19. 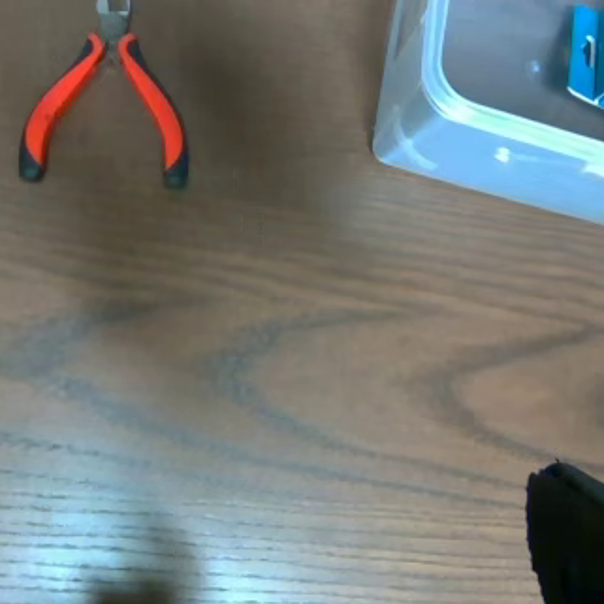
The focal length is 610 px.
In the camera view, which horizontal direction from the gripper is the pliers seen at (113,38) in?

left

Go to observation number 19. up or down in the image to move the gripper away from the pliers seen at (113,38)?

down

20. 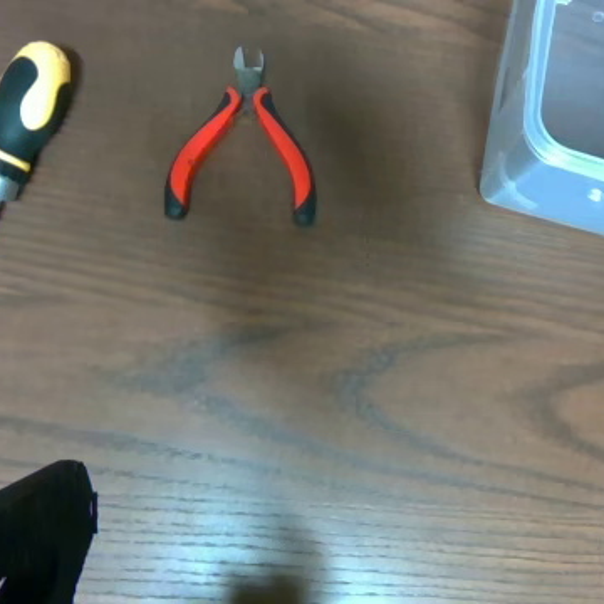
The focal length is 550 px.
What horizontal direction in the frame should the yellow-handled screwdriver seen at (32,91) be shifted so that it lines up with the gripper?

right

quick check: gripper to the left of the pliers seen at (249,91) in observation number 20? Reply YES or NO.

NO

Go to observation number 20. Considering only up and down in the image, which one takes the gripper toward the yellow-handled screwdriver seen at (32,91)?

up

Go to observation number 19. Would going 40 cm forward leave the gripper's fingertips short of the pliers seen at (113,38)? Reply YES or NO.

NO

